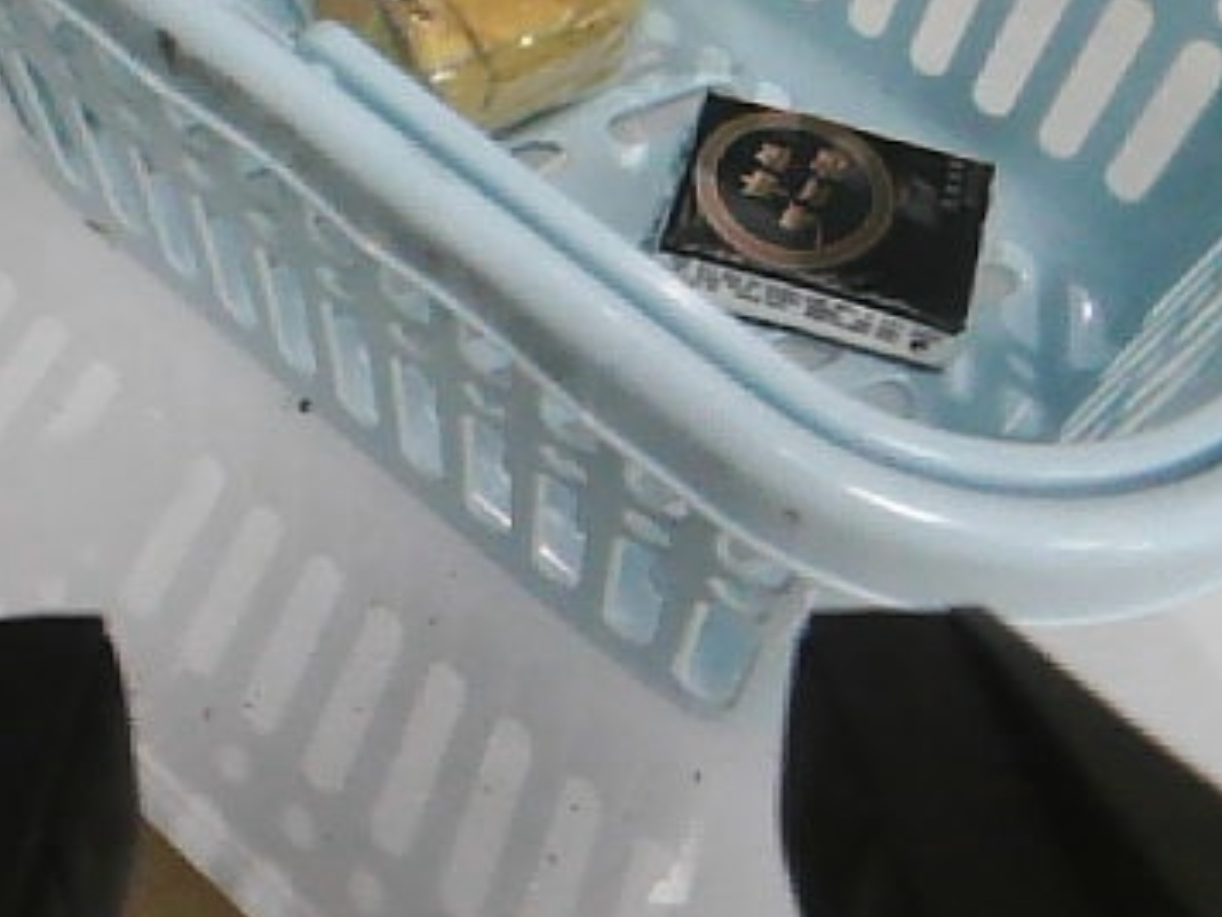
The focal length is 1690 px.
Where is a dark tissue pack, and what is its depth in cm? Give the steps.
Location: (822, 228)
Opposite edges: (676, 189), (974, 269)
Apparent span = √((974 − 676)² + (269 − 189)²) = 309 px
True span ≈ 7.2 cm
Depth = focal length × true span / apparent span = 1690 × 7.2 / 309 = 39.4 cm
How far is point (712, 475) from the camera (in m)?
0.212
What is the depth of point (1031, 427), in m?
0.410
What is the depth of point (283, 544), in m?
0.397
